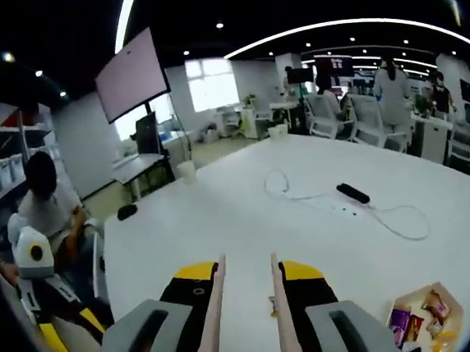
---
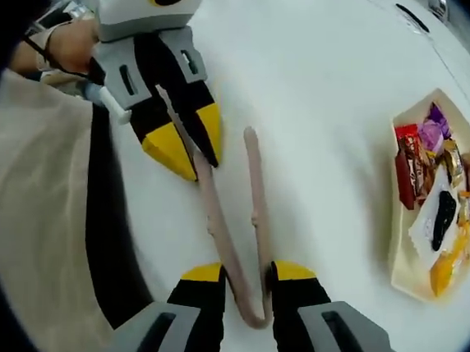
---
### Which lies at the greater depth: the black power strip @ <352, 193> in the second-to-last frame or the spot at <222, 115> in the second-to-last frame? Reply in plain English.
I think the spot at <222, 115> in the second-to-last frame.

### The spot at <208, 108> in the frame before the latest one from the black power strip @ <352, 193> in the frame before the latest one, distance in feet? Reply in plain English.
It comes to 17 ft.

